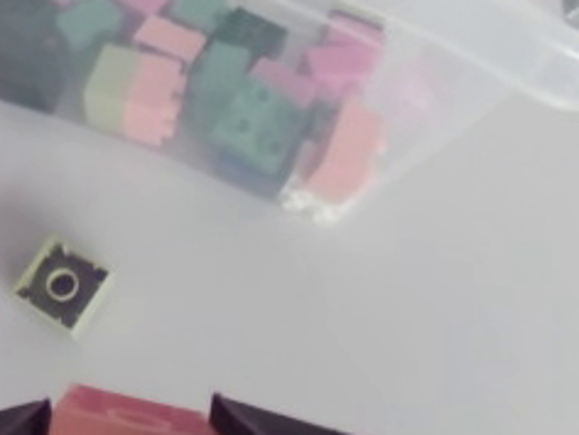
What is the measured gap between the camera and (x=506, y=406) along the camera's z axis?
0.873ft

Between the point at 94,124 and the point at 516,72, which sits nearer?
the point at 516,72

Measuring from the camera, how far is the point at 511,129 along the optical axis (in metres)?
0.34

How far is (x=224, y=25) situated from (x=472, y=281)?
7.70 inches

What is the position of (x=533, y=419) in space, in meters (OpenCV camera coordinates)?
(0.137, 0.101, 0.268)

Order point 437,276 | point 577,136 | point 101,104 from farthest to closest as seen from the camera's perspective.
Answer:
1. point 577,136
2. point 437,276
3. point 101,104

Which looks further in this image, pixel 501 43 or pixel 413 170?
pixel 413 170

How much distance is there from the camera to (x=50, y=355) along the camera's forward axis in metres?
0.22

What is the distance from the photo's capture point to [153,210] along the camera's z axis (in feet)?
0.84

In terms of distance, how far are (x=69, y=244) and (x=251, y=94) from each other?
114 millimetres

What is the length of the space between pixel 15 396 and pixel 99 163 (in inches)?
4.65

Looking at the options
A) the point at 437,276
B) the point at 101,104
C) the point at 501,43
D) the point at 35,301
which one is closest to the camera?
the point at 501,43

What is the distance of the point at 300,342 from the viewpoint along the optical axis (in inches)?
9.84

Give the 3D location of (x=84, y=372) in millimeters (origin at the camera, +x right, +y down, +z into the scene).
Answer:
(-86, 66, 220)

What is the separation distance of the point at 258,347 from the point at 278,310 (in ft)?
0.06

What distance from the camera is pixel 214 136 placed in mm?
230

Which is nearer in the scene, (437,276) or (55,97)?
(55,97)

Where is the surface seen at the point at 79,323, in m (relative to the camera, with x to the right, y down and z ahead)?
(-0.082, 0.042, 0.207)

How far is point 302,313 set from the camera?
0.839ft

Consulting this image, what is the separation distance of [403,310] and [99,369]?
0.15m

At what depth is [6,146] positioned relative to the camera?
0.823ft

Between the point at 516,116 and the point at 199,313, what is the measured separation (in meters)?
0.24

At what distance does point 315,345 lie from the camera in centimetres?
25.1
